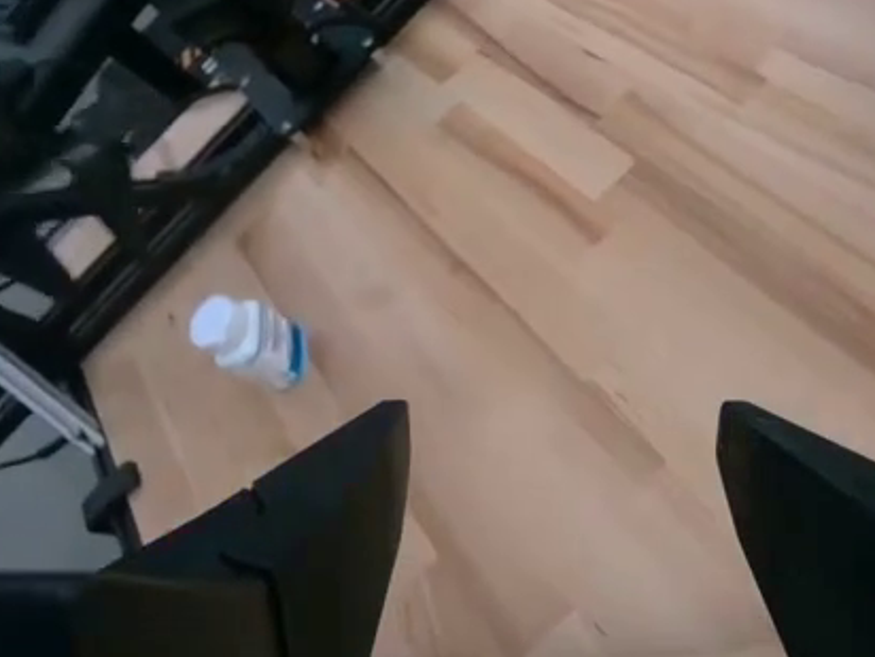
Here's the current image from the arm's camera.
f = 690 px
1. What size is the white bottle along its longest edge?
8.7cm
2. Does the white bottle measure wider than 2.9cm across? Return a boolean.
true
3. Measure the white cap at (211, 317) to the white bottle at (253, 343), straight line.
3.3cm
